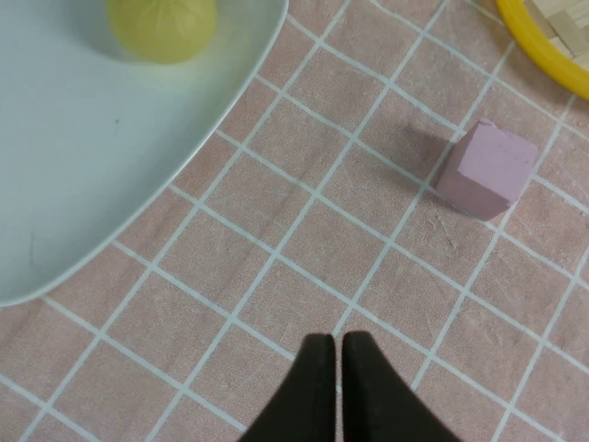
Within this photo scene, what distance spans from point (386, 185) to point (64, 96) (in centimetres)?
18.2

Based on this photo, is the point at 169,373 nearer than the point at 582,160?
Yes

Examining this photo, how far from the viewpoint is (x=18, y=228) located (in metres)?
0.28

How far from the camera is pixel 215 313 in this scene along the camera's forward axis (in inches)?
11.31

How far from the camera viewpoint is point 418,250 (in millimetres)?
304

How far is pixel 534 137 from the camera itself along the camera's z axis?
32.7cm

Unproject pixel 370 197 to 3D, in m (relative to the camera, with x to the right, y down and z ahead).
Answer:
(0.043, -0.013, 0.310)

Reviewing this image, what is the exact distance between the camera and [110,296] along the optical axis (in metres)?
0.29

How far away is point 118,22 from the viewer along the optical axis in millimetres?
287

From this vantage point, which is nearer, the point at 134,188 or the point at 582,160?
the point at 134,188

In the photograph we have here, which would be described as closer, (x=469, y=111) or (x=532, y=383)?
(x=532, y=383)

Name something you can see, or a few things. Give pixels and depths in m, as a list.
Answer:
- white square plate [32, 159]: 0.296 m
- yellow bun [161, 27]: 0.282 m
- small pink cube [485, 169]: 0.283 m

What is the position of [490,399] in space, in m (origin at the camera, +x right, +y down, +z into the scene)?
(0.102, 0.093, 0.286)

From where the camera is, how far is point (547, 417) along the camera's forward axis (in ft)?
0.94

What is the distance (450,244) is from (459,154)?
0.05 meters

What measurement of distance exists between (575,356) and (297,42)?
0.24 meters

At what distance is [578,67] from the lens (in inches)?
12.86

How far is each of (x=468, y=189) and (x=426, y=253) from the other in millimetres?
41
